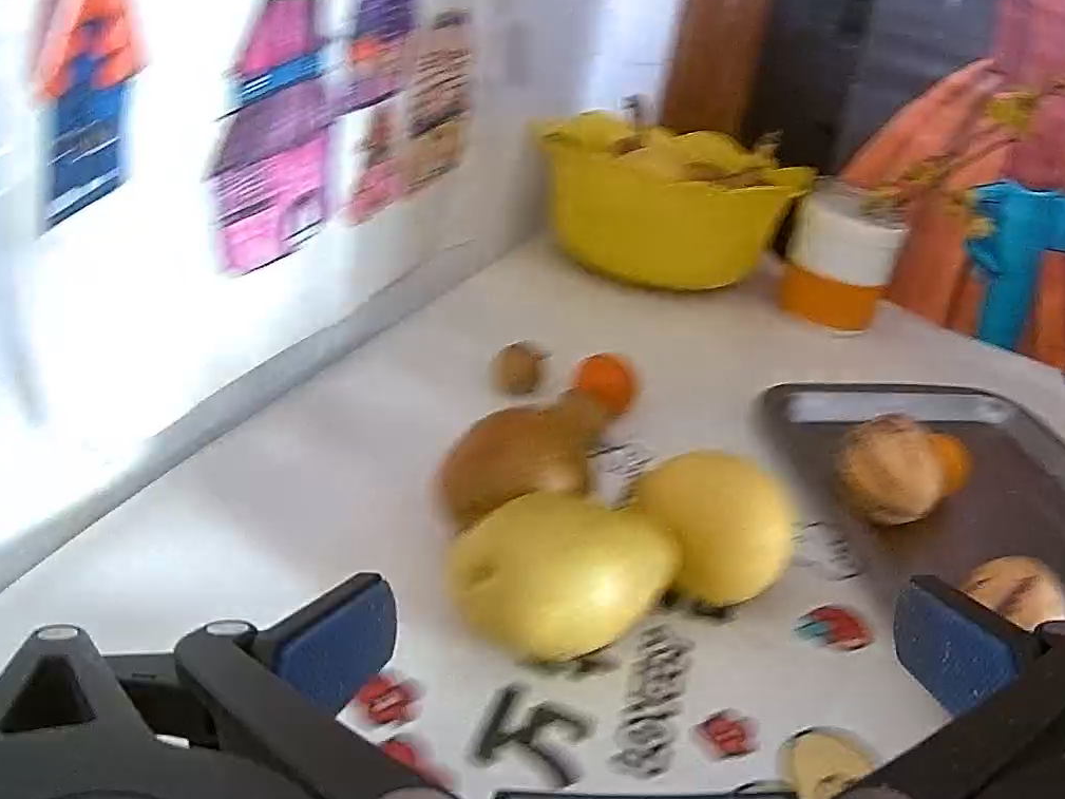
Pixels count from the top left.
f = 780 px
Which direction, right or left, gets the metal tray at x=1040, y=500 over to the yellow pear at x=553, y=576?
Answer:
left
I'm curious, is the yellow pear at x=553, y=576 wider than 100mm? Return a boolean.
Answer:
false
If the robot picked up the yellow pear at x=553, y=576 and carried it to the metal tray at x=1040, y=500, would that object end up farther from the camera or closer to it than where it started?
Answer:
farther
